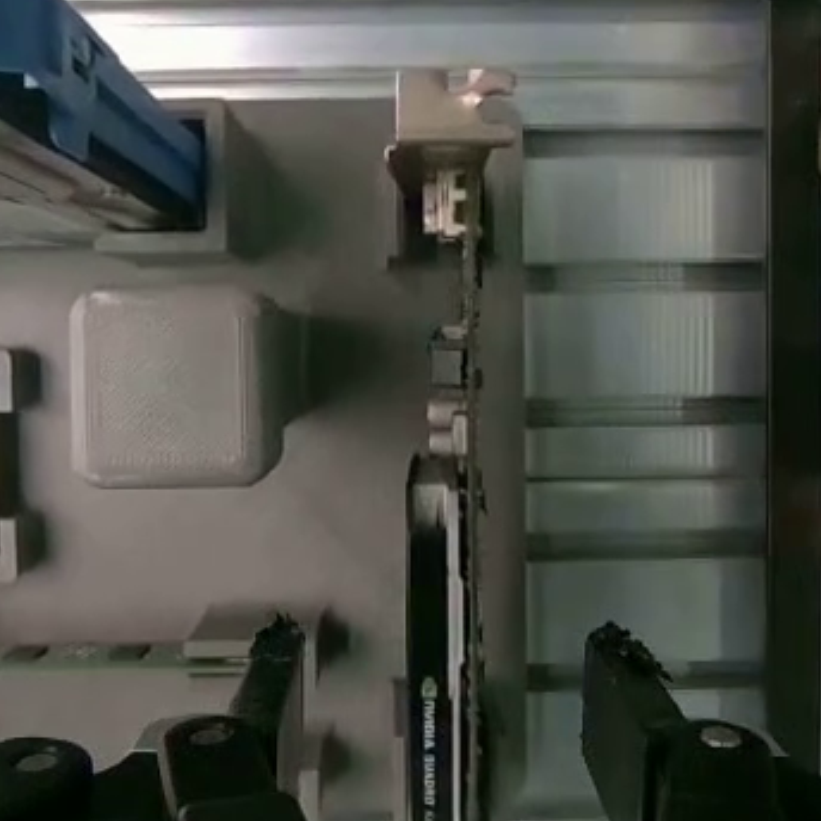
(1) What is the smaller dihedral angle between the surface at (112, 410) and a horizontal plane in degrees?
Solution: 2
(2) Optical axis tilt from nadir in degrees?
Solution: 5
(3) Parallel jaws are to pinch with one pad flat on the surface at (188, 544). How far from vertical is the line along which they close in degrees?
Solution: 3
